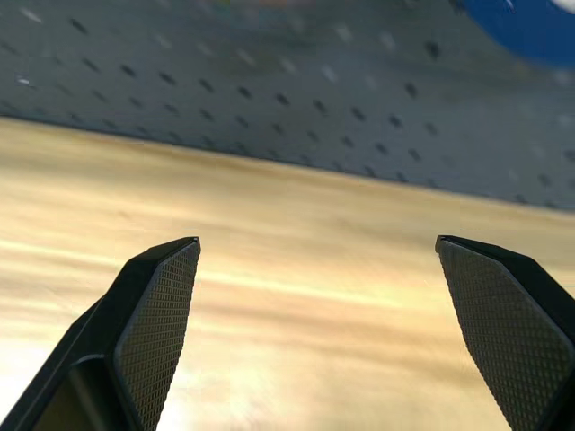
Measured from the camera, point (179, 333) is 3 inches away.
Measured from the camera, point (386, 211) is 9 inches away.
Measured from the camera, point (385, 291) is 8 inches away.
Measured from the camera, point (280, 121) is 9 inches away.
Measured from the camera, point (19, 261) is 7 inches away.
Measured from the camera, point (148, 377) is 3 inches away.
